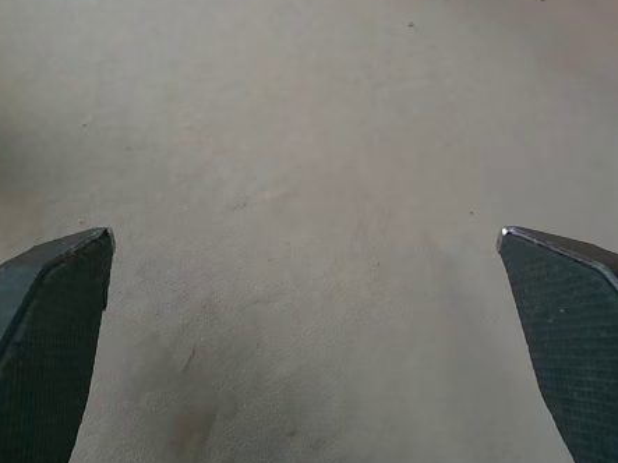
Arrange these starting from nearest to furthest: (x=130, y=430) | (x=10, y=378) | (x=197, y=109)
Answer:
(x=10, y=378) → (x=130, y=430) → (x=197, y=109)

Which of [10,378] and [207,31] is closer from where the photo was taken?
[10,378]

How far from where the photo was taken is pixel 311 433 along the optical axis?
0.358ft

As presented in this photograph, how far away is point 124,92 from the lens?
0.137m

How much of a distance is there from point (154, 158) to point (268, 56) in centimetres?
4.9

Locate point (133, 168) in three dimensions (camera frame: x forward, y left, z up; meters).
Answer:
(0.127, 0.042, 0.015)

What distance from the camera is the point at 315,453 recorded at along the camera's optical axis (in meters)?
0.108

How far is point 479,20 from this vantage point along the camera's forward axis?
186 millimetres

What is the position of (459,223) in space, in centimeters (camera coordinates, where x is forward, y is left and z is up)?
(14.1, -3.7, 0.2)

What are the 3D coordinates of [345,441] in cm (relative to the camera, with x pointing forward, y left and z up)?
(11.0, -0.7, -4.1)

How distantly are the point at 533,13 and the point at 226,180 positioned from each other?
131 mm

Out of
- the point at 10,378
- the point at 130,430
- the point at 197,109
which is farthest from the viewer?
the point at 197,109

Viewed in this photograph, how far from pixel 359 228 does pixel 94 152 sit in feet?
0.216

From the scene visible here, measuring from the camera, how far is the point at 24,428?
61mm

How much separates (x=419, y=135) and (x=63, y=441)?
0.117 m

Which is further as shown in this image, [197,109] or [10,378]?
[197,109]

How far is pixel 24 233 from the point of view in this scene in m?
0.112

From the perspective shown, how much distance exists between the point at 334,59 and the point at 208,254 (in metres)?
0.075

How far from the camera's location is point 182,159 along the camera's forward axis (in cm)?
13.2

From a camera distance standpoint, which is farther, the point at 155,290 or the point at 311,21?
the point at 311,21

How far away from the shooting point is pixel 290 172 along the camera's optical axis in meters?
0.138

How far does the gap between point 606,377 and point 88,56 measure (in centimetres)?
13.4

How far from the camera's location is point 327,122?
149mm
